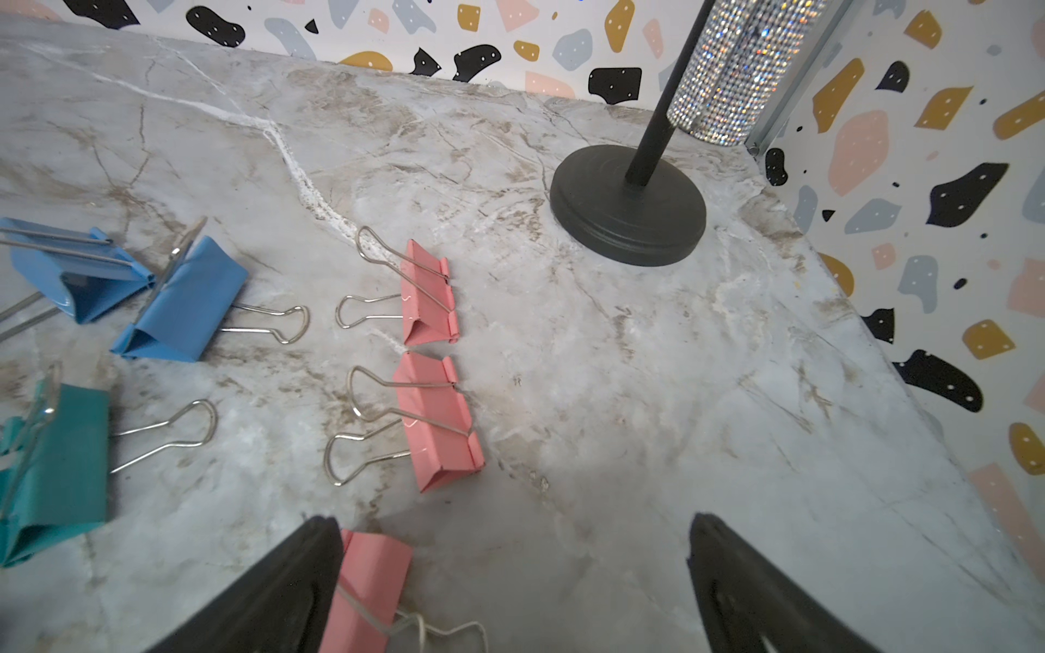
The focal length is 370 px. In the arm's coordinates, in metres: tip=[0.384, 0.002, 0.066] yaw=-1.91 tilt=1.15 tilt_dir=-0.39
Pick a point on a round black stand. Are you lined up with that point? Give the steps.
Round black stand: pixel (627, 203)
Going straight down, the gripper lands at: (500, 567)
Offset right in the image ≈ 0.075 m
Offset up in the image ≈ 0.191 m
Image right, in the arm's axes = (cos(yaw), sin(yaw)) = (cos(-1.91), sin(-1.91)) = (-0.333, -0.943)
Image up, in the arm's axes = (-sin(yaw), cos(yaw)) = (0.943, -0.333)
Move = offset right × image right + offset up × image up = 0.075 × (-0.333, -0.943) + 0.191 × (0.943, -0.333) = (0.155, -0.134) m
New position = tip + move = (0.384, 0.002) + (0.155, -0.134) = (0.539, -0.132) m
Distance to move = √(0.155² + (-0.134)²) = 0.205 m
Lined up (within 0.02 m)? 0.205 ≥ 0.02, so no
